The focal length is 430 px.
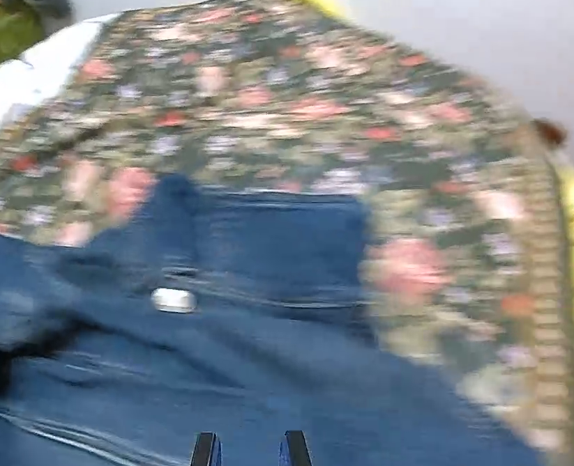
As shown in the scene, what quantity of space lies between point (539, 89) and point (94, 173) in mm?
1454

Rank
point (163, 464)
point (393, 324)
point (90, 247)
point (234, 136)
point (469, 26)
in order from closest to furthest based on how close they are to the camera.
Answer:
1. point (163, 464)
2. point (393, 324)
3. point (90, 247)
4. point (234, 136)
5. point (469, 26)

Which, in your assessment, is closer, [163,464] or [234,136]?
[163,464]

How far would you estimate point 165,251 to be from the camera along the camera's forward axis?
308 millimetres

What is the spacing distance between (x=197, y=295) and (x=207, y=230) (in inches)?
2.07

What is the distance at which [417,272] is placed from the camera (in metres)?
0.309

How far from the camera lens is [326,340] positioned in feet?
0.798

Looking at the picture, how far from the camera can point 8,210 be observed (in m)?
0.396

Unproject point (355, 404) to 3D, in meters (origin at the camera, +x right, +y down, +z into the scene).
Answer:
(0.038, 0.091, 0.216)

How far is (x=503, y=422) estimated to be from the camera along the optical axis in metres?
0.219

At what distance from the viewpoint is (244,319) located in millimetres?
268

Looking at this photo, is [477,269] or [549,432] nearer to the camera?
[549,432]

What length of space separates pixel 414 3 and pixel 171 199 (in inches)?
49.27

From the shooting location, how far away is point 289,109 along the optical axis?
45.5cm

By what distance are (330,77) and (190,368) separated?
48.5 centimetres

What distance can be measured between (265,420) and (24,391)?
0.163 m

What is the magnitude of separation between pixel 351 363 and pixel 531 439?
12.4 cm

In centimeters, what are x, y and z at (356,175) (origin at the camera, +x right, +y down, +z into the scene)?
(5.8, -4.9, 35.5)

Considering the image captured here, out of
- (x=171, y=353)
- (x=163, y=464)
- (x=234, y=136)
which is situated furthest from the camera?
(x=234, y=136)

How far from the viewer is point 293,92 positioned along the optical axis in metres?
0.584

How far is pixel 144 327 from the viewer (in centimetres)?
27.3

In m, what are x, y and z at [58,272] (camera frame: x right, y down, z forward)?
(-0.189, 0.026, 0.320)

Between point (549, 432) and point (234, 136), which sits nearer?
point (549, 432)
